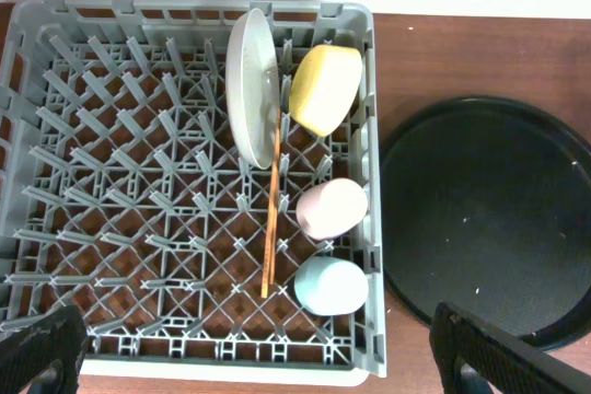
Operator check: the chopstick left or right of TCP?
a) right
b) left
a) right
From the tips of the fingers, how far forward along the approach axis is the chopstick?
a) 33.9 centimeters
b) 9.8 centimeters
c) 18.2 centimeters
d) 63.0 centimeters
a) 33.9 centimeters
